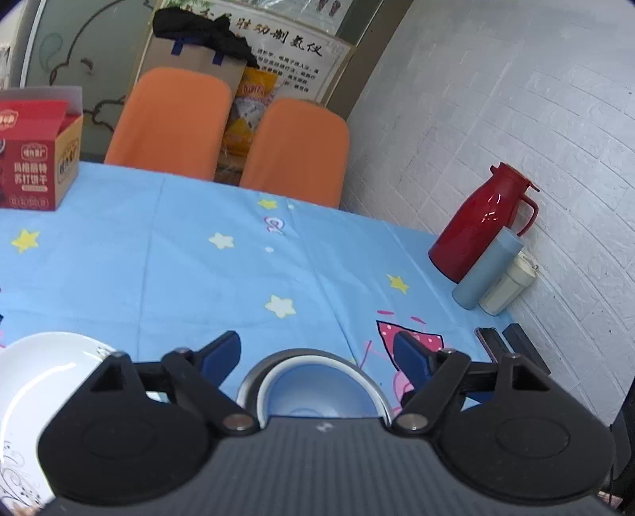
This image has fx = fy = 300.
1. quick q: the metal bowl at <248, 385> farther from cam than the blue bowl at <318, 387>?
nope
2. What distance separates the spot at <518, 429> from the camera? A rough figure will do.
roughly 0.05 m
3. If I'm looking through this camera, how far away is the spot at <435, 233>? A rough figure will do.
roughly 0.85 m
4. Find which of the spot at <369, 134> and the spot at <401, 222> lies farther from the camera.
the spot at <369, 134>
